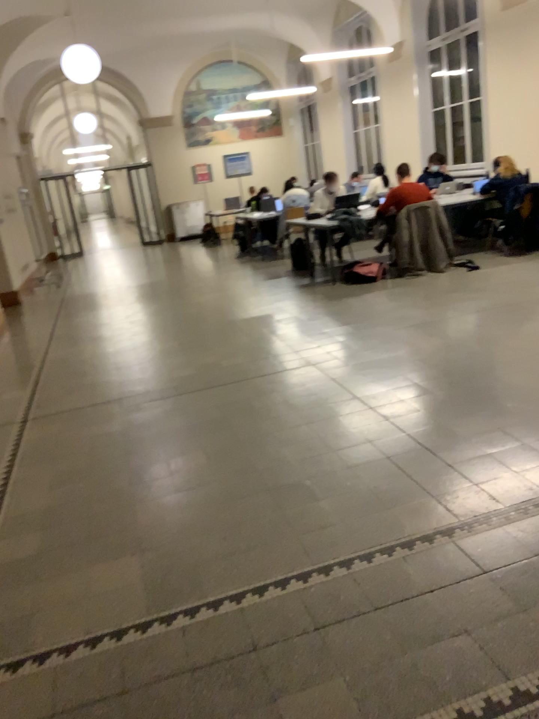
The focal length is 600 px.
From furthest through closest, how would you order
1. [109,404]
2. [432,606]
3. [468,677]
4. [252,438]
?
[109,404], [252,438], [432,606], [468,677]

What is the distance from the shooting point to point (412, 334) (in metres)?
4.71

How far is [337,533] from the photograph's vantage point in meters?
2.33

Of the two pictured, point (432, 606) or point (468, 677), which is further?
point (432, 606)

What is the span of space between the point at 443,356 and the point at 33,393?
3062 millimetres

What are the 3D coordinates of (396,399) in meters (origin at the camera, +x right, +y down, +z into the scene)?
(0.75, 0.28, 3.54)

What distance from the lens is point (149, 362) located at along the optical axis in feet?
16.4

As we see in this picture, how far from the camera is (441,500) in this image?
8.04ft

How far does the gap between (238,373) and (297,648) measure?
274cm

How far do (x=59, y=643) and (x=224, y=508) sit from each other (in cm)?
88

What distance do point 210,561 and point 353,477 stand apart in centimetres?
80

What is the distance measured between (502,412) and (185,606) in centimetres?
194

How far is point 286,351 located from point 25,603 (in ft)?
9.59

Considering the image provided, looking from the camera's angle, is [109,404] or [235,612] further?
[109,404]

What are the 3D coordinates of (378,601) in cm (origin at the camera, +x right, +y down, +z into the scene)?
(36, 80, 194)

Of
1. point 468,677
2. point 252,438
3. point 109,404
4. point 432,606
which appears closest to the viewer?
point 468,677

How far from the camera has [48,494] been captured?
9.87 ft

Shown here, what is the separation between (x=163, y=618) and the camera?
1998mm

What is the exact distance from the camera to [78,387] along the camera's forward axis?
4.61m

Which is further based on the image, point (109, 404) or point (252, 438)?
point (109, 404)

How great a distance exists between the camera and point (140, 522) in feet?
8.57

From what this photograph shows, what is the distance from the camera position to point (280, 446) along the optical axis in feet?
10.4

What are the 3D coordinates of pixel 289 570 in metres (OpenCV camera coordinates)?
(0.07, 0.78, 2.15)
